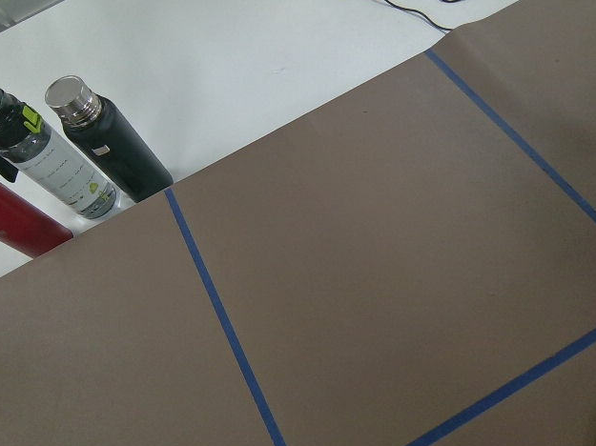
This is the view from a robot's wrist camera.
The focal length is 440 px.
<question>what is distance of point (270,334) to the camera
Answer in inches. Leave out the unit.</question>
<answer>18.7</answer>
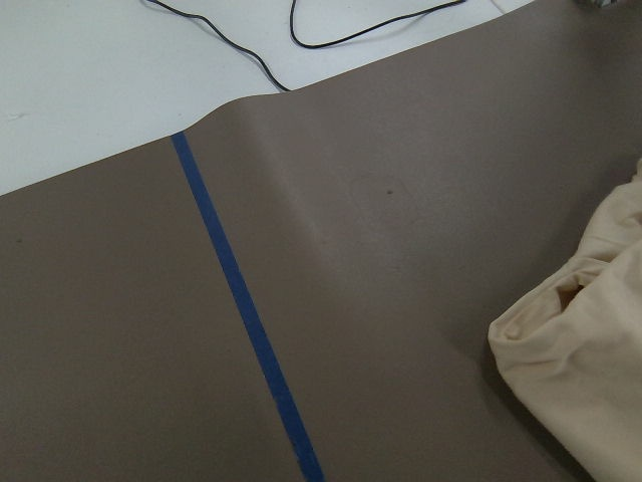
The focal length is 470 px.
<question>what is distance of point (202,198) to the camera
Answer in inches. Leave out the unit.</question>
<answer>12.8</answer>
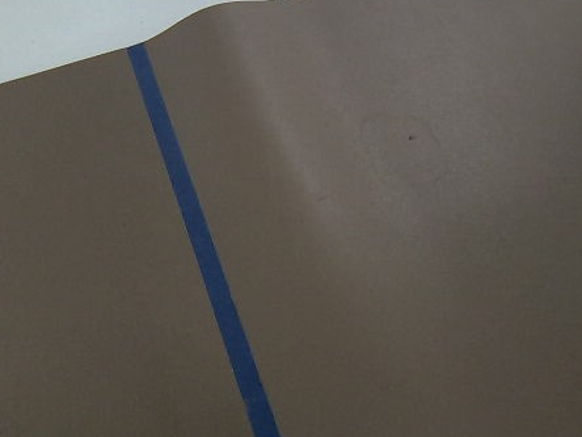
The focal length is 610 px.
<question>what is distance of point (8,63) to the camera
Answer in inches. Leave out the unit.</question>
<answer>19.2</answer>
